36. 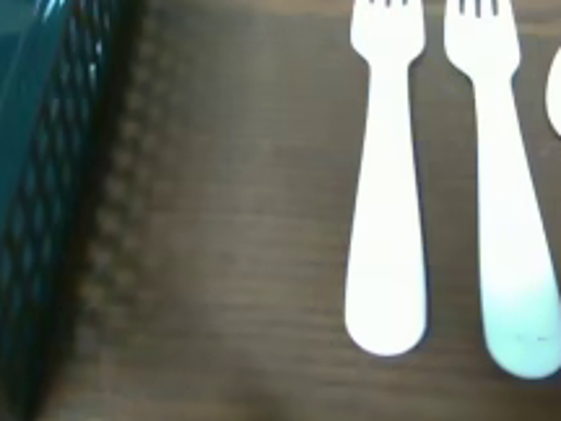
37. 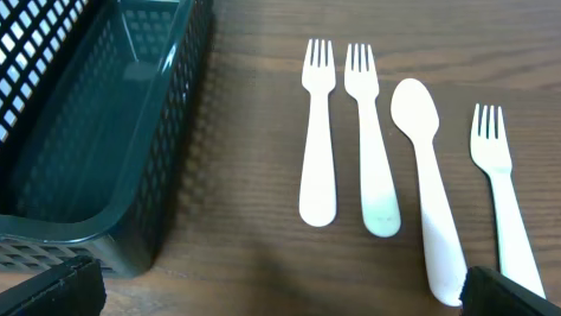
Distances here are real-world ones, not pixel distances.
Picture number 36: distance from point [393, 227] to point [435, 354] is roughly 1.6 inches
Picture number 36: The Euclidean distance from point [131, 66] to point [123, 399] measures 4.8 inches.
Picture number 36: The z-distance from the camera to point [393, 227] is 9.9 inches.
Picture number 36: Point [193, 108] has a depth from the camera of 11.0 inches.
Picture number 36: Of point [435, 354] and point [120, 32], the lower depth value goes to point [435, 354].
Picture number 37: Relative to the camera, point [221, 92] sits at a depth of 11.5 inches.
